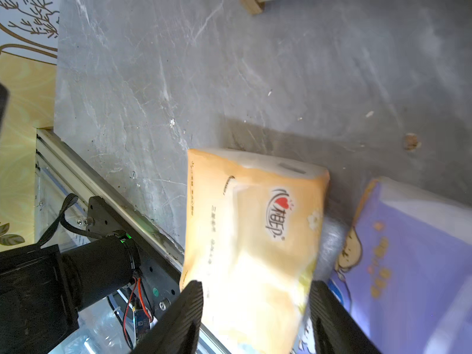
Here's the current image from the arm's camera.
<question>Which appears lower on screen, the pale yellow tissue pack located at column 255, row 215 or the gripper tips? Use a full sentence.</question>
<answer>The gripper tips are lower in the image.</answer>
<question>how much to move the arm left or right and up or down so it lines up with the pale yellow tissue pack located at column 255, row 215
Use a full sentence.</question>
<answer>Aligning the claw with the pale yellow tissue pack in the gripper frame takes 0.0 in to the right and 0.6 in up.</answer>
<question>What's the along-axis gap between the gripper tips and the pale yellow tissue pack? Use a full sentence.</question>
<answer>Depth-wise, along the approach, the pale yellow tissue pack lies in front of the fingers by 1.3 in.</answer>
